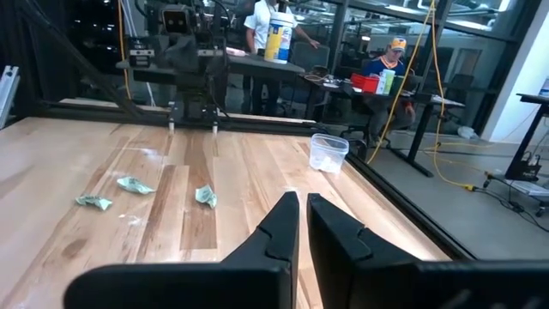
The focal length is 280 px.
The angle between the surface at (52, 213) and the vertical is 90°.
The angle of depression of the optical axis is 22°.
